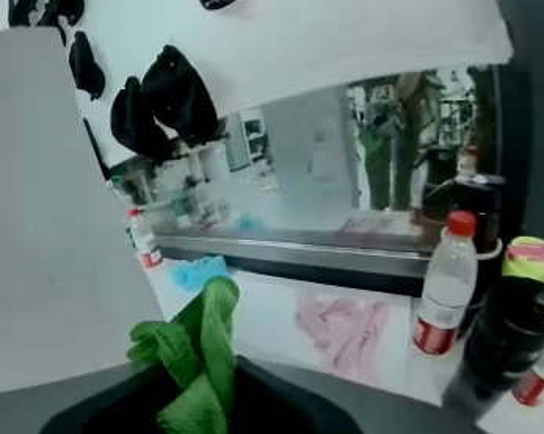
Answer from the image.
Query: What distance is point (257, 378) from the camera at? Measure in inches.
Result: 3.0in.
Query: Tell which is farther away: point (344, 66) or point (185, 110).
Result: Point (185, 110).
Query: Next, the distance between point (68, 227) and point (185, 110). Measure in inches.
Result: 18.4in.
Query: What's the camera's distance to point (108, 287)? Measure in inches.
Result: 5.1in.
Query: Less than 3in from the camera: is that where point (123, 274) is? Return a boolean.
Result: False
